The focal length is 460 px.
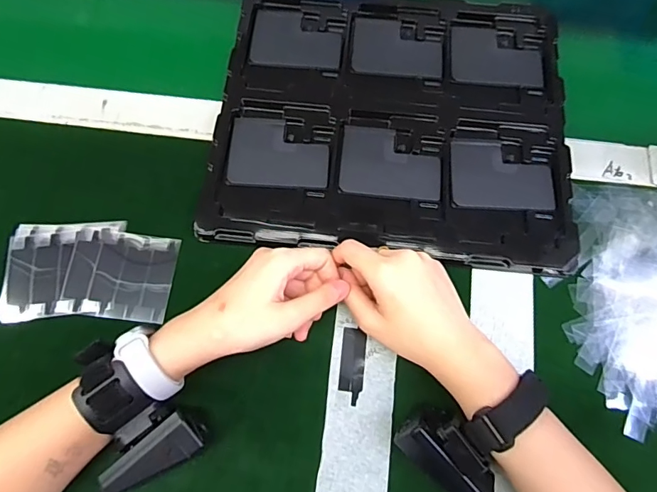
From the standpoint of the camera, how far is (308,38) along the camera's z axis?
45.3cm

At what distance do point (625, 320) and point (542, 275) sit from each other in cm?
7.3

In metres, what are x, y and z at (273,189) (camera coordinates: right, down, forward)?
(-0.049, -0.052, 0.403)

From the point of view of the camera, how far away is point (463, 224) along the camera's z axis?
1.289 feet

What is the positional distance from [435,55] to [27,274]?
16.70 inches

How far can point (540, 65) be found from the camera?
0.444 metres

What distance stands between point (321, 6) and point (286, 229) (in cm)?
25.0

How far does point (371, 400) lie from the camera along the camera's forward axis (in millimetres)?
367

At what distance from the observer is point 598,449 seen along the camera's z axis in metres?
0.362

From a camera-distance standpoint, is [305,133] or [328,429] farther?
[305,133]

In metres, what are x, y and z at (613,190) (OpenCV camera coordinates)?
(0.263, -0.052, 0.418)

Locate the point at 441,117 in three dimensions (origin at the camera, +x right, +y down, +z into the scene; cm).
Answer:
(10.6, -12.2, 42.0)

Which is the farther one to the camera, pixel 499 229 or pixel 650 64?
pixel 650 64

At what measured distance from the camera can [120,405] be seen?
308mm

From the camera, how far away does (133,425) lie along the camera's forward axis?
1.056 ft

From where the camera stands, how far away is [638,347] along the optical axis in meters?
0.381

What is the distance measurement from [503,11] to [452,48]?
0.072 metres

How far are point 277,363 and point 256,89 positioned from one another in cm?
25.4

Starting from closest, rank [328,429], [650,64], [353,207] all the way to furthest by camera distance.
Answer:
[328,429] → [353,207] → [650,64]

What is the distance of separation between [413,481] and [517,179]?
0.871ft

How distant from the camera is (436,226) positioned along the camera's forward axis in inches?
15.32

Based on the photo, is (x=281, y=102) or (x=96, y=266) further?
(x=281, y=102)

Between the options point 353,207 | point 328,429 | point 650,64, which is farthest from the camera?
point 650,64
